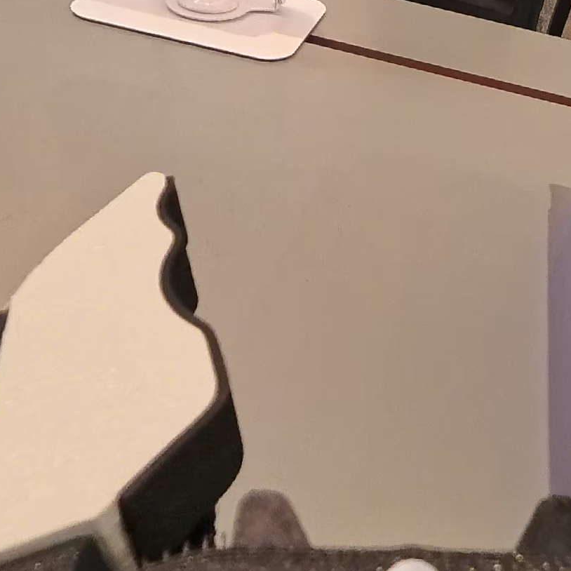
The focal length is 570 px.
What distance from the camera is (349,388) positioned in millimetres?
314

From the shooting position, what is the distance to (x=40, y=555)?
0.067 metres

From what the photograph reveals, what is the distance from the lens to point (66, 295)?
3.82 inches

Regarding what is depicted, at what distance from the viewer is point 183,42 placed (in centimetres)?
55.6
